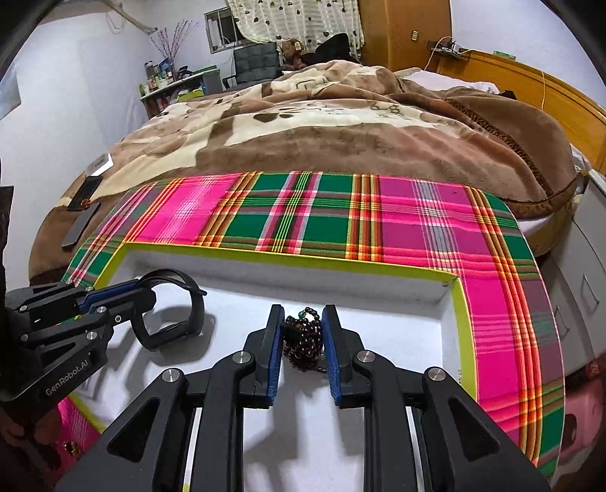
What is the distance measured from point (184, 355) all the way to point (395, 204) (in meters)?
0.229

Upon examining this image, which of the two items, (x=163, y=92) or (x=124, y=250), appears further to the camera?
(x=163, y=92)

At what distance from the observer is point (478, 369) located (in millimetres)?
108

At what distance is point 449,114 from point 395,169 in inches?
19.10

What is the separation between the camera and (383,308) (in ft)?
0.483

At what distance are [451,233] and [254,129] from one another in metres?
0.555

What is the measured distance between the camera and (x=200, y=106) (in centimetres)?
101.0

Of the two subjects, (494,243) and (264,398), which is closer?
(264,398)

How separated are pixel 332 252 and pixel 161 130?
3.116ft

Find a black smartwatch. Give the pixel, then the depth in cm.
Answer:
(171,333), 13.4 cm

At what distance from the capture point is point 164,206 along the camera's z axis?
270 mm

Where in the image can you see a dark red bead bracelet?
[303, 341]

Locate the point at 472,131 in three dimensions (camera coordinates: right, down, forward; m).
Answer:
(0.496, -0.355, 0.470)

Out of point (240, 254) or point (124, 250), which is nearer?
point (240, 254)

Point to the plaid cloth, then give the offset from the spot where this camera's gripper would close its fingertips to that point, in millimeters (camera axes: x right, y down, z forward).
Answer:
(417,227), offset (106, -61, 67)

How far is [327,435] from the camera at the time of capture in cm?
10.0

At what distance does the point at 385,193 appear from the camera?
23.3 centimetres

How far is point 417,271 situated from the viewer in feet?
0.424

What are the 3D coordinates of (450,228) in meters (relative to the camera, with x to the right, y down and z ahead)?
(0.143, -0.024, 0.191)

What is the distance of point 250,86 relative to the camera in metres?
1.579
